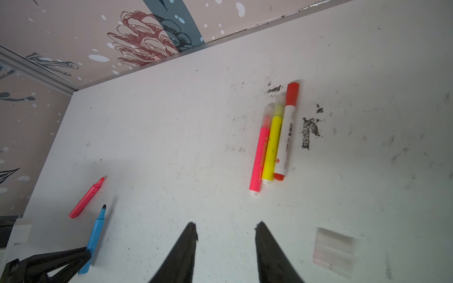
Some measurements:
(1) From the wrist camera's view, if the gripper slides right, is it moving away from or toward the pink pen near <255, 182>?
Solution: toward
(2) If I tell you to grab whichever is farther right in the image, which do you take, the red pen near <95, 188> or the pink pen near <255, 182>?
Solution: the pink pen
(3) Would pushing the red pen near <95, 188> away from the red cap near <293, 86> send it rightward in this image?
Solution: no
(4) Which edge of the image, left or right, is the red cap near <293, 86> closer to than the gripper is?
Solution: right
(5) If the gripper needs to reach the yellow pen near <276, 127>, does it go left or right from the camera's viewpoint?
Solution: right
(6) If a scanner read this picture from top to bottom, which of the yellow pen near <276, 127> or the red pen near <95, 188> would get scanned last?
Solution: the red pen
